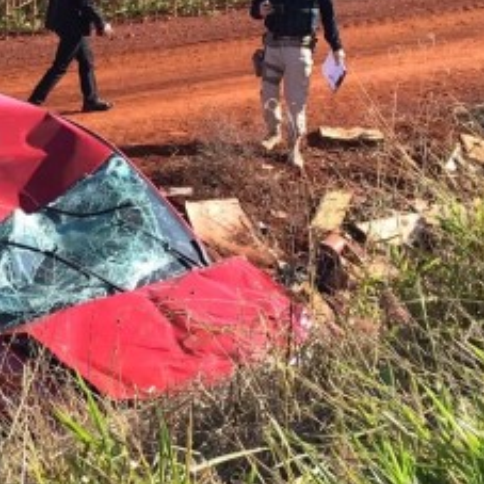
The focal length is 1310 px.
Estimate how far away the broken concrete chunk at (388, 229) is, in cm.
713.7
